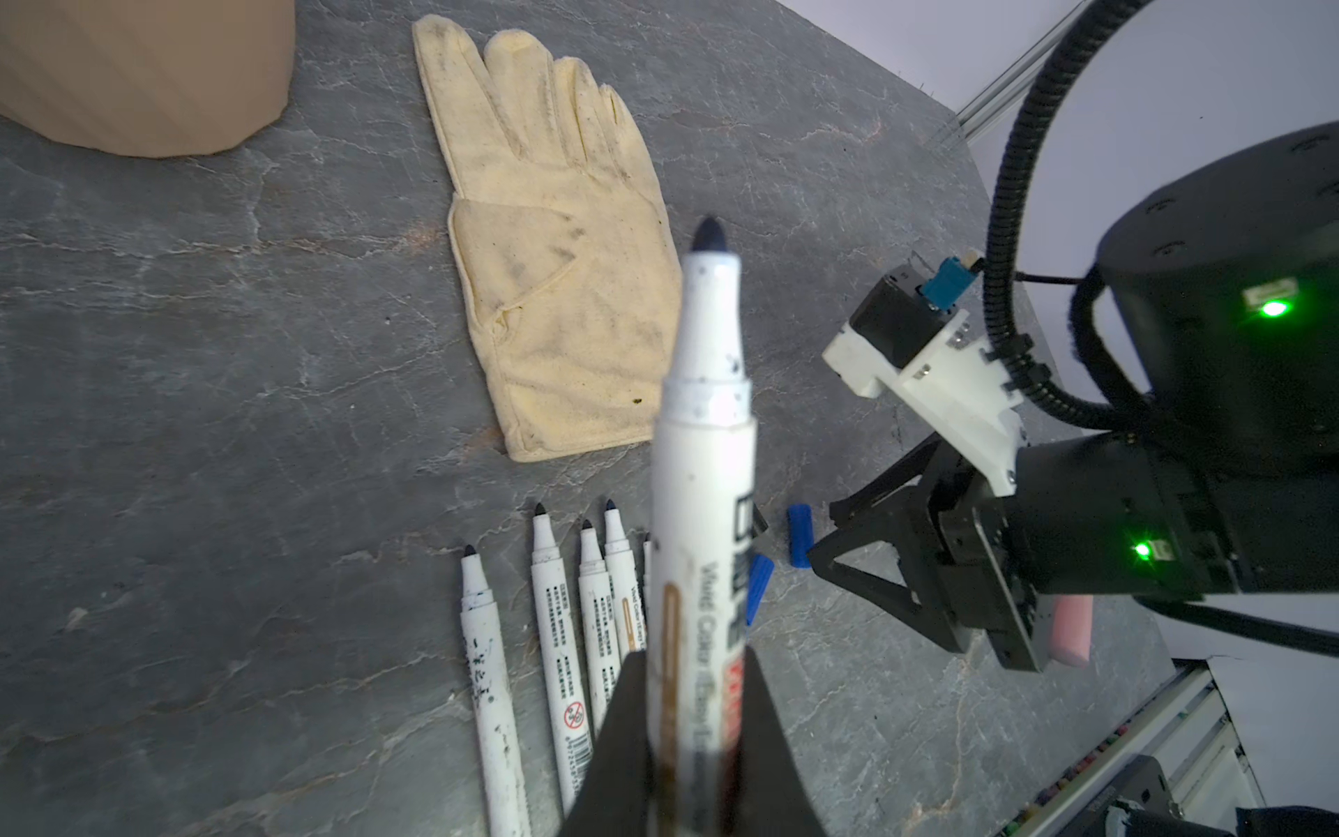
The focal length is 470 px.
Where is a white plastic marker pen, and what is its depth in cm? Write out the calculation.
Pixel: (694, 768)
Edge pixels: (652, 526), (750, 530)
Size in pixels = sqrt((750 - 652)^2 + (530 - 526)^2) = 98 px
Actual size ≈ 1.2 cm
Depth = focal length * actual size / size in pixels = 470 * 1.2 / 98 = 5.8 cm
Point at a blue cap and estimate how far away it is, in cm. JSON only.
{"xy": [802, 515], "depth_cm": 28.4}
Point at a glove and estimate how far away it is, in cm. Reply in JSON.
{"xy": [560, 224], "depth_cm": 26.3}
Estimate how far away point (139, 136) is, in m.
0.173
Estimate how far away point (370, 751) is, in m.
0.164
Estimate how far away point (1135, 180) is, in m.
0.571
